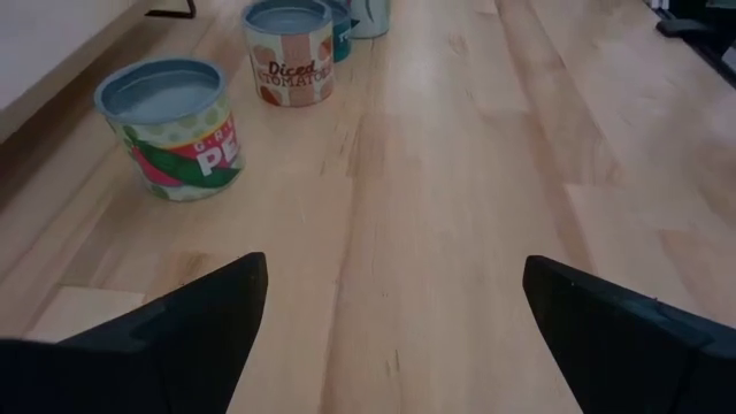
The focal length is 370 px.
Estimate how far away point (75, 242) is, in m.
0.201
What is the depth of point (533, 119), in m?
0.295
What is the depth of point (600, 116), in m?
0.302
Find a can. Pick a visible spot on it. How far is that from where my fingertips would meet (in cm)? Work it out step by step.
Where the fingertips would meet: at (405, 276), depth ≈ 11.0 cm
Can: at (162, 104), depth ≈ 20.5 cm
Forward = object depth - fingertip depth = 20.5 - 11.0 = 9.5 cm
Right of the fingertips ≈ -12.6 cm
Down from the fingertips ≈ -7.8 cm
Straight-line distance = sqrt(forward^2 + right^2 + down^2) = sqrt(9.5^2 + (-12.6)^2 + (-7.8)^2) = 17.6 cm
